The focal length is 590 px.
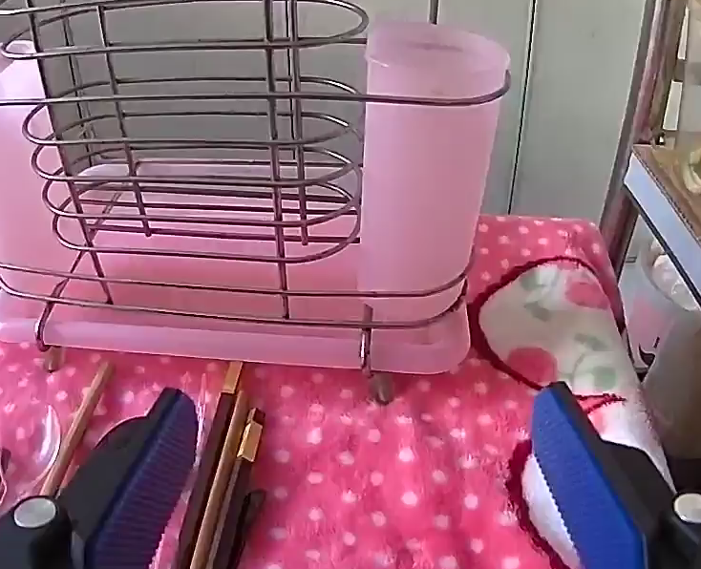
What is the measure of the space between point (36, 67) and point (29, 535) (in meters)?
0.252

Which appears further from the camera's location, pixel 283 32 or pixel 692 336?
pixel 283 32

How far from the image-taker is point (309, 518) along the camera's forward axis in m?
0.246

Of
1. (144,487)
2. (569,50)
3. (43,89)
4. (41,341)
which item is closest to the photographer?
(144,487)

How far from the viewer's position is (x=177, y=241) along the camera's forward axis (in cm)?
33.3

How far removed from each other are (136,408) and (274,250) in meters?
0.115

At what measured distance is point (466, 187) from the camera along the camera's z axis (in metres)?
0.239

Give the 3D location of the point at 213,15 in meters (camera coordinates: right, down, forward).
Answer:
(-0.225, -0.431, 0.865)

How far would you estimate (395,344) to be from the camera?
28.1 cm

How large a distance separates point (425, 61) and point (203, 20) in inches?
31.16

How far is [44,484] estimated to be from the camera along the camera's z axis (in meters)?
0.242

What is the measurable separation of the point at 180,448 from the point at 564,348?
0.265 m

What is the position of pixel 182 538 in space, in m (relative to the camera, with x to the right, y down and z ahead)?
(-0.071, 0.109, 0.228)

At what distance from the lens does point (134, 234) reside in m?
0.338

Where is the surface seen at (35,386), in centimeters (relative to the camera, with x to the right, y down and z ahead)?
(-17.9, 6.0, 29.8)

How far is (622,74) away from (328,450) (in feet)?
2.972

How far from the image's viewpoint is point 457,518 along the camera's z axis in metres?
0.241

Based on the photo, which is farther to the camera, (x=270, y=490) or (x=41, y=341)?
(x=41, y=341)

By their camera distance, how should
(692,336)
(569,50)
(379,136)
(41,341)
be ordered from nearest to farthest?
(379,136), (41,341), (692,336), (569,50)

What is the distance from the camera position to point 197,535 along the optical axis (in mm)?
230

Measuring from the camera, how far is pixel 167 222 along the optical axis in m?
0.345

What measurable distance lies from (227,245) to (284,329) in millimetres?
71

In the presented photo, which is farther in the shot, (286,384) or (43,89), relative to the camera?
(286,384)
